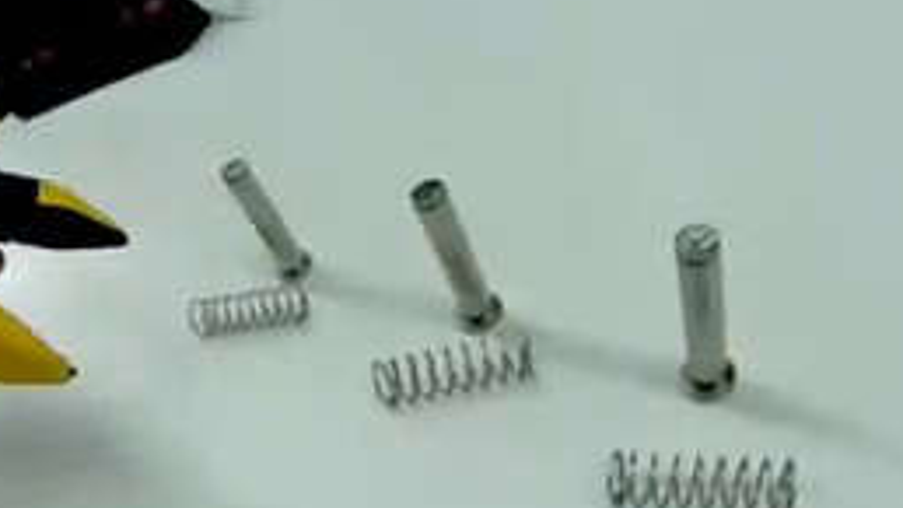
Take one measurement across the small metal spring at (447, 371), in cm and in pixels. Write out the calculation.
True span ≈ 5.3 cm
Edge pixels: (377, 387), (531, 353)
Span in pixels = √((531 − 377)² + (387 − 353)²) = 158 px
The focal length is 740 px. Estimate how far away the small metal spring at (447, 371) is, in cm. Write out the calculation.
Depth = focal length × true span ÷ span in pixels = 740 × 5.3 ÷ 158 = 24.8 cm
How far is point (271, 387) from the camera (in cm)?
27.2
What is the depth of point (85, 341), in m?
0.345
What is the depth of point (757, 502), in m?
0.168
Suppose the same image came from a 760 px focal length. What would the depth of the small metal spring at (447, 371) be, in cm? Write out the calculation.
Depth = focal length × true span ÷ span in pixels = 760 × 5.3 ÷ 158 = 25.5 cm
